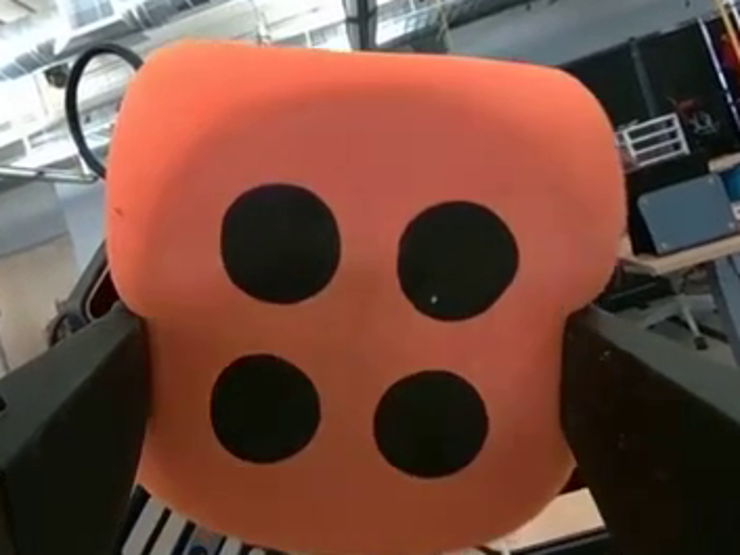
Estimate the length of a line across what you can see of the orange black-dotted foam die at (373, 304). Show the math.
Physical size ≈ 6.6 cm
Opposite edges: (120, 290), (564, 316)
Size in pixels = √((564 - 120)² + (316 - 290)²) = 445 px
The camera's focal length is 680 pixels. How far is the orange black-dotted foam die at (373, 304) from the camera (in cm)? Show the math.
Distance = focal length · physical size / size in pixels = 680 · 6.6 / 445 = 10.1 cm
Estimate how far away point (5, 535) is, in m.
0.061
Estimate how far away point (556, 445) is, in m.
0.100
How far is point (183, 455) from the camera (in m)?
0.101
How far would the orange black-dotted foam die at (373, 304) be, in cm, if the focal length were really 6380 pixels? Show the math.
Distance = focal length · physical size / size in pixels = 6380 · 6.6 / 445 = 94.6 cm
